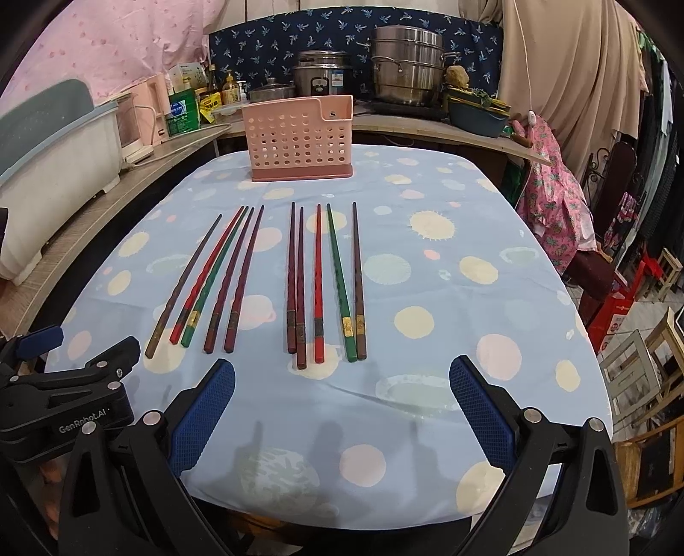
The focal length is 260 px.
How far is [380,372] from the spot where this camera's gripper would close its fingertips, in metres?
0.07

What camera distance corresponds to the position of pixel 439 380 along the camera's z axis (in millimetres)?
185

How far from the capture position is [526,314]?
223 mm

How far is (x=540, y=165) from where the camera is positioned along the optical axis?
720 mm

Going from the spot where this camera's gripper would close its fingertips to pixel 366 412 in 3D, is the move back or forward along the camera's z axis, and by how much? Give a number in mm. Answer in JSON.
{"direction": "forward", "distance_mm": 42}

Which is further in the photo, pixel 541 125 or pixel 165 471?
pixel 541 125

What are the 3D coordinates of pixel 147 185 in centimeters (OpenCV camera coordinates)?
(-38.2, -19.8, 38.2)

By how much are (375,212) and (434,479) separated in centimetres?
31.4

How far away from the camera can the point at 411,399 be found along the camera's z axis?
0.18 metres

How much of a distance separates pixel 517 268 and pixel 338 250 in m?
0.22

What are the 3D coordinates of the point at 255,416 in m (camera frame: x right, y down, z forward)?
(-0.064, 0.093, 0.167)

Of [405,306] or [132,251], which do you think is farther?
[132,251]

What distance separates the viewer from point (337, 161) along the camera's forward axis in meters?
0.42

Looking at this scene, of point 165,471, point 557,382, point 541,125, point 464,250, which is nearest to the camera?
point 165,471

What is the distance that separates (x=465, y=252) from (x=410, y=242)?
68mm

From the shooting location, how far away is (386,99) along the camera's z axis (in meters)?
0.78

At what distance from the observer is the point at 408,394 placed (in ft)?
0.59

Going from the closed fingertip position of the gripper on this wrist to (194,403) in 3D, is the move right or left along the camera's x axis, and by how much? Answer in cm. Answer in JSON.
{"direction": "left", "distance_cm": 5.1}

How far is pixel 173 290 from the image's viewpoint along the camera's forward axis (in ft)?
0.84

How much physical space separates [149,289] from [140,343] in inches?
3.12

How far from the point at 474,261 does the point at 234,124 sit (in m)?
0.91

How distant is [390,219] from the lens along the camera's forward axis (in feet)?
1.10

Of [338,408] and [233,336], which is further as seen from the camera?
[233,336]

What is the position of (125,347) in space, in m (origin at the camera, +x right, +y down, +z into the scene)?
(-0.135, 0.037, 0.120)

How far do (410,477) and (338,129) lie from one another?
1.494ft

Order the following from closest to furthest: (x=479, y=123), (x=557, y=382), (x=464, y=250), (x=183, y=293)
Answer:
1. (x=557, y=382)
2. (x=183, y=293)
3. (x=464, y=250)
4. (x=479, y=123)

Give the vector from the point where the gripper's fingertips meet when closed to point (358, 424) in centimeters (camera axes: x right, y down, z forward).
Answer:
(0.9, 5.7, 3.6)
